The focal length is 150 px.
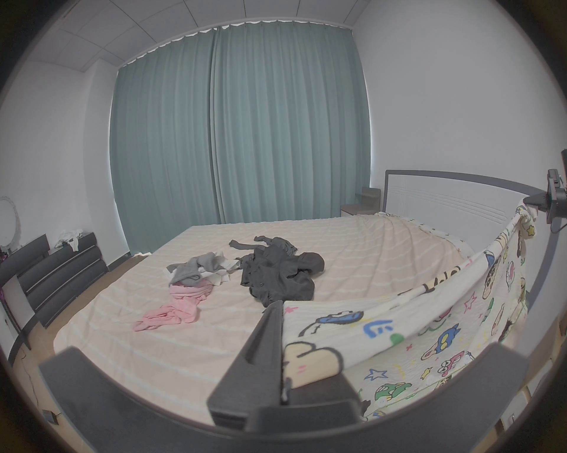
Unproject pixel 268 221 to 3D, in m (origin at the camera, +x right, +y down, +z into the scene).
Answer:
(-0.167, -0.063, 1.684)

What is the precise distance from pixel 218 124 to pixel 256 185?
2.471 feet

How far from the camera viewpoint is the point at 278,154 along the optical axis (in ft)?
4.784

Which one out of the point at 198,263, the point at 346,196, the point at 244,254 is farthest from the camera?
the point at 346,196

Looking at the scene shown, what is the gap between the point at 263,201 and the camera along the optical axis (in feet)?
5.277

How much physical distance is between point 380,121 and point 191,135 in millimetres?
1970

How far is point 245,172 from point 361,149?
52.43 inches

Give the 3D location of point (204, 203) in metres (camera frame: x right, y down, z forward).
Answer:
(-0.863, -0.253, 1.551)

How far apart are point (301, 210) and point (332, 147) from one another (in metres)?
0.777

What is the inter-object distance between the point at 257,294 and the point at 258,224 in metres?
0.930

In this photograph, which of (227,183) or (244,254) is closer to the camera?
(244,254)

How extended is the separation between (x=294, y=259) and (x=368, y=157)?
1.623 m

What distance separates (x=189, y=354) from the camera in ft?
0.913

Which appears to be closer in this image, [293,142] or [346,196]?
[293,142]

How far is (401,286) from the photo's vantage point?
444 mm

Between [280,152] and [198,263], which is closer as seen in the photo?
[198,263]

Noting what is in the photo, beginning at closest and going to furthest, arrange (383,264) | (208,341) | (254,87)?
(208,341), (383,264), (254,87)

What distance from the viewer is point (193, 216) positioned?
1.597 meters

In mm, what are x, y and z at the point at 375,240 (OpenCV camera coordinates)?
(536, 81, 807)

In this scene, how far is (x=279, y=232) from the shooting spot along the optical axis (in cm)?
109.6

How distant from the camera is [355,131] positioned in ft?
4.747

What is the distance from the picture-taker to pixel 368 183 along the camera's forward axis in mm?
1632

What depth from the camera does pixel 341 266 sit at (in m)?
0.641
